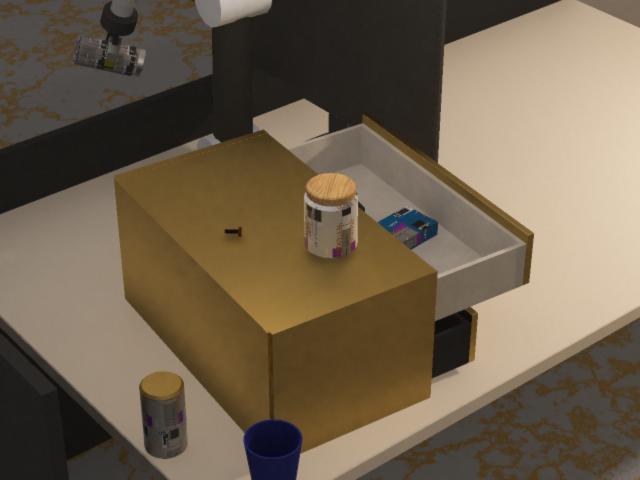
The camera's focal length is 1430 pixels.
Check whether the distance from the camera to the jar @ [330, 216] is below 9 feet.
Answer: yes
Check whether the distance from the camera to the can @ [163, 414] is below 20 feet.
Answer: yes
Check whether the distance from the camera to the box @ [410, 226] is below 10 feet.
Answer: yes
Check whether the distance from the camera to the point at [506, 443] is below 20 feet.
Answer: yes
